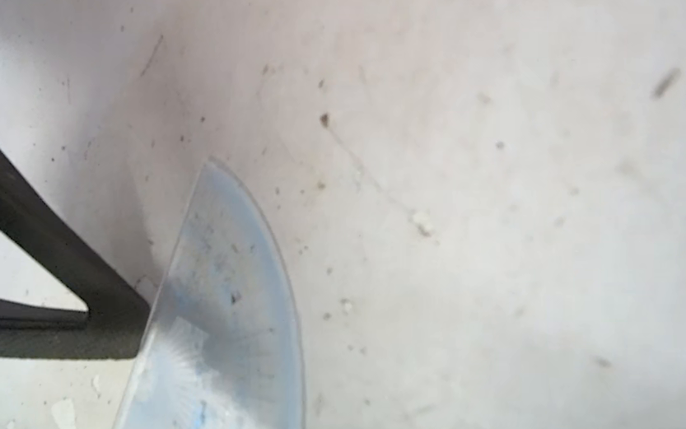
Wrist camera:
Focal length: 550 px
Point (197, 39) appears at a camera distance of 131 millimetres.
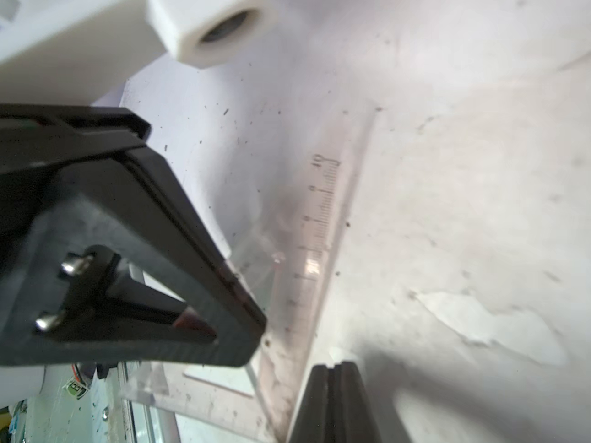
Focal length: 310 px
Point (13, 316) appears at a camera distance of 101 millimetres.
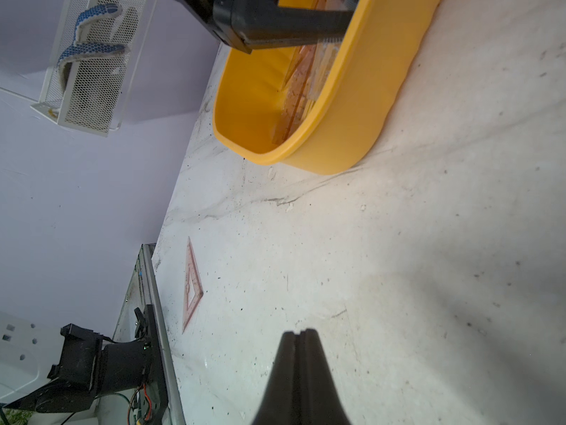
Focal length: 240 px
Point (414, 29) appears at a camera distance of 125 millimetres.
